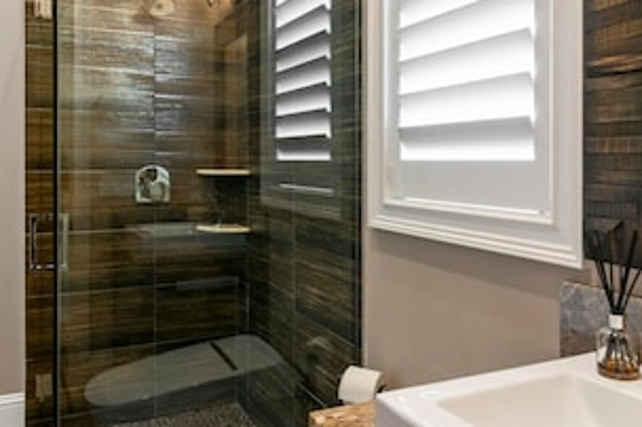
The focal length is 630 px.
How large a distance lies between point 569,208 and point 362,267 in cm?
91

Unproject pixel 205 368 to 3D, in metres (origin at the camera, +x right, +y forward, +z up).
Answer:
(-0.43, 2.43, -0.57)

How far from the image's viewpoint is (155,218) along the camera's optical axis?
2318mm

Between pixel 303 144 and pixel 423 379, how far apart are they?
91 centimetres

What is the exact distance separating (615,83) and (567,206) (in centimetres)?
26

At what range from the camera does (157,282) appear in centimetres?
238

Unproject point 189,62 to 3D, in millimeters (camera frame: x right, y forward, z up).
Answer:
(-476, 2232, 550)

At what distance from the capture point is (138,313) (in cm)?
237

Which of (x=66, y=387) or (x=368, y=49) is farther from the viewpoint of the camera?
(x=66, y=387)

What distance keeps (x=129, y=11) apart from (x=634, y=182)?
178 cm

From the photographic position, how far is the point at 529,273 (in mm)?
1376

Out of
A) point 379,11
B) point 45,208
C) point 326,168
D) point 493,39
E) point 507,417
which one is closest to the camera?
point 507,417

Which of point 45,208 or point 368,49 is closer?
point 368,49

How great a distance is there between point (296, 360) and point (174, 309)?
1.62 feet

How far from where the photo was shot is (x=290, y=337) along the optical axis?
2.40 metres

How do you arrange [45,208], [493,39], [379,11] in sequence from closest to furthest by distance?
[493,39] → [379,11] → [45,208]

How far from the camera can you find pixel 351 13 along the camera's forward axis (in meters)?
2.02

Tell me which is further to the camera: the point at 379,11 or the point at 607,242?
the point at 379,11

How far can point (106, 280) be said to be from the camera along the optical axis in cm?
234

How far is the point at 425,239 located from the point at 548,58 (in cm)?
63

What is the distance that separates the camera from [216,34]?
88.8 inches

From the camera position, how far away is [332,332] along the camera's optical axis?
223 centimetres

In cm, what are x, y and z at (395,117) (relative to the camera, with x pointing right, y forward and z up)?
(22, 182, 29)
